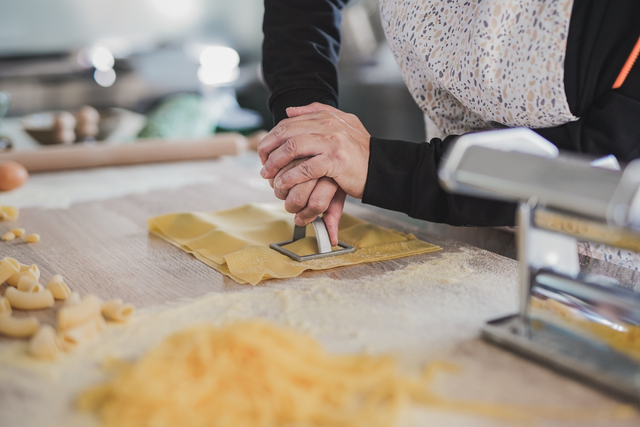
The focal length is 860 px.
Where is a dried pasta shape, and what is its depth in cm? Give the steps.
Pixel: (29, 299)
Edges: (4, 295), (53, 300)
Apparent size = √((53 - 4)² + (300 - 295)²) = 49 px
Actual size ≈ 4.0 cm
Depth = focal length × actual size / apparent size = 860 × 4.0 / 49 = 70.2 cm
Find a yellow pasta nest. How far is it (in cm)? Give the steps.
Pixel: (250, 383)
Edges: (81, 396), (414, 383)
Apparent size = √((414 - 81)² + (396 - 383)²) = 333 px
Actual size ≈ 22.7 cm
Depth = focal length × actual size / apparent size = 860 × 22.7 / 333 = 58.6 cm
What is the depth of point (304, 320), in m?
0.68
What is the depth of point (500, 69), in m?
0.81
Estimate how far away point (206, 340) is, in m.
0.60
